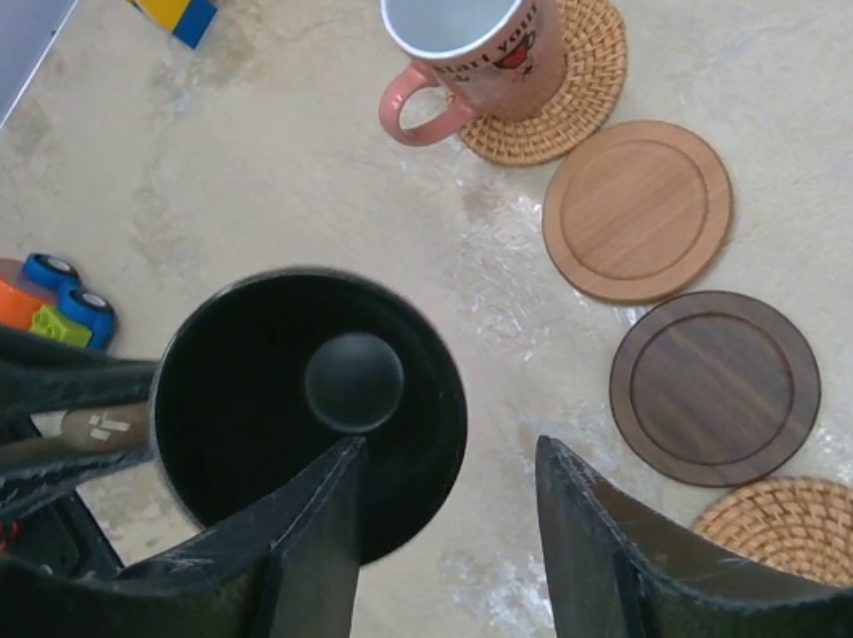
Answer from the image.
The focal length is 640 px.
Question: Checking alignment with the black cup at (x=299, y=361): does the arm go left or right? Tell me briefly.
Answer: Easy: left.

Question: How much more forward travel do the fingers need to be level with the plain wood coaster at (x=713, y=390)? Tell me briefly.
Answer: Looks like 3.8 inches.

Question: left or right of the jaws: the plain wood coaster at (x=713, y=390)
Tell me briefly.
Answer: From what I can see, right.

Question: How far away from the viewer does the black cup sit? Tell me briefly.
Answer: The camera is 6.7 inches from the black cup.

